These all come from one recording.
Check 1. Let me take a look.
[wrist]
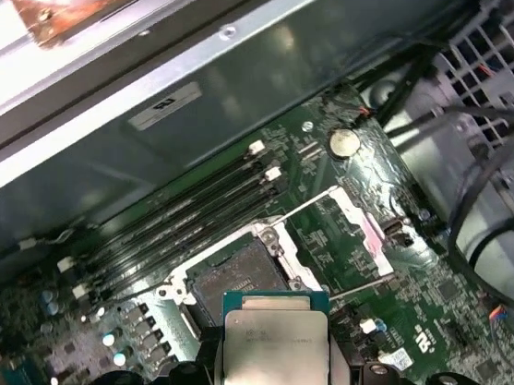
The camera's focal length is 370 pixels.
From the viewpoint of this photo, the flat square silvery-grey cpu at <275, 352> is 0.15 m away.
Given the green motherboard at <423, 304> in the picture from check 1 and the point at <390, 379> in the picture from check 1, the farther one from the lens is the green motherboard at <423, 304> in the picture from check 1.
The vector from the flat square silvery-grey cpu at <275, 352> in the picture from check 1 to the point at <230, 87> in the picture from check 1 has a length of 0.12 m.
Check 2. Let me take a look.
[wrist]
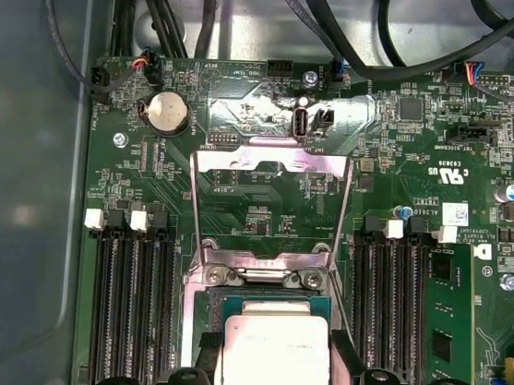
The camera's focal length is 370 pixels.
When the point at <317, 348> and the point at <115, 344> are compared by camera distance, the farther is the point at <115, 344>.
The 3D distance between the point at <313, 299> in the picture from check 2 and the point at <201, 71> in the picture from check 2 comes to 0.12 m.
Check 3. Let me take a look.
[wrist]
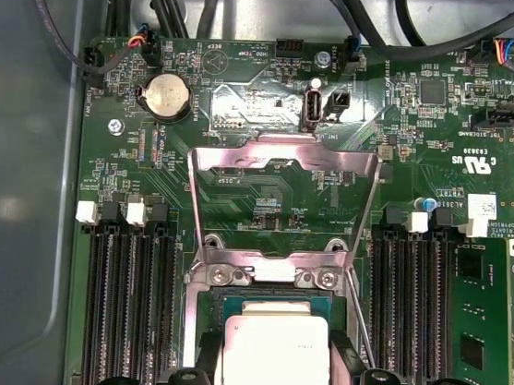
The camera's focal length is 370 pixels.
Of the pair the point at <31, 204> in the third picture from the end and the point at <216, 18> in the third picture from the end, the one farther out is the point at <31, 204> in the third picture from the end.
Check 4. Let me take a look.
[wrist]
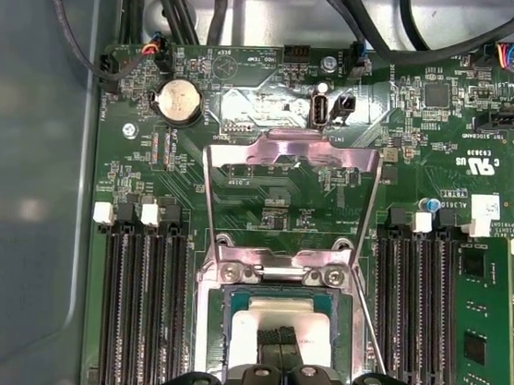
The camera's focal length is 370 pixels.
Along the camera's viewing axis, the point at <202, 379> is 0.10 m out.
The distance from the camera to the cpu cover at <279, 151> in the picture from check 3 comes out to 0.17 m.
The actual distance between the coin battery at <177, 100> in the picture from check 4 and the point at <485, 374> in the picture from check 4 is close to 0.17 m.
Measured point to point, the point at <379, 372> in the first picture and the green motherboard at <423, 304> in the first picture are 0.16 m apart.
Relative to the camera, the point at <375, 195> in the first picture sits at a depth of 0.25 m.
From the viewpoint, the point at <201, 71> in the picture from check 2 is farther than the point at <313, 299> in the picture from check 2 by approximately 0.03 m.
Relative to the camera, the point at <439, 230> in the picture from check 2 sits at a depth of 0.18 m.
